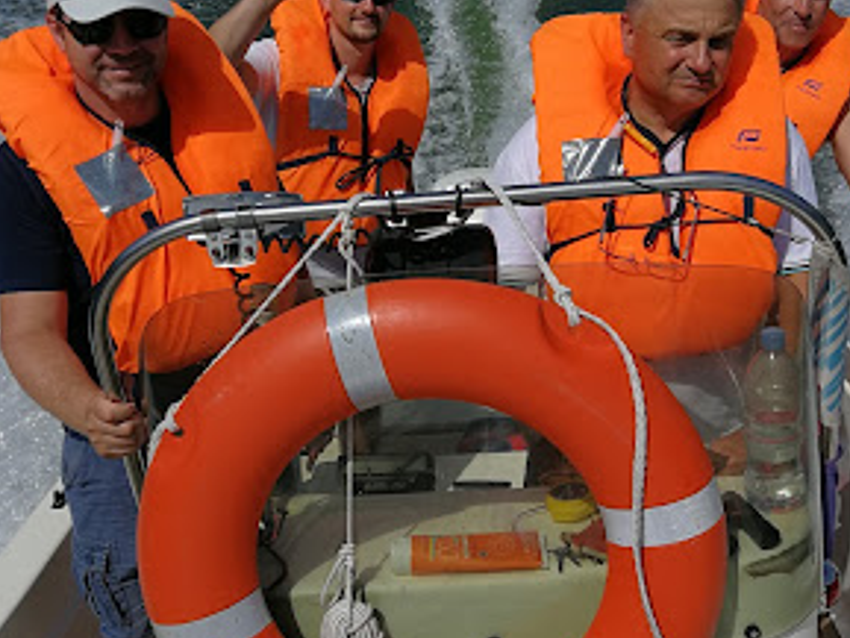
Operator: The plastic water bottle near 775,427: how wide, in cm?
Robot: 7.3 cm
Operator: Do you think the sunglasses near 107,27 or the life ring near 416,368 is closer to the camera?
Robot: The life ring, I think.
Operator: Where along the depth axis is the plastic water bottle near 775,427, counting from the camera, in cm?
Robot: 261.6 cm.
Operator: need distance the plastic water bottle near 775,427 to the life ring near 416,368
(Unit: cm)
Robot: Estimated: 52.8 cm.
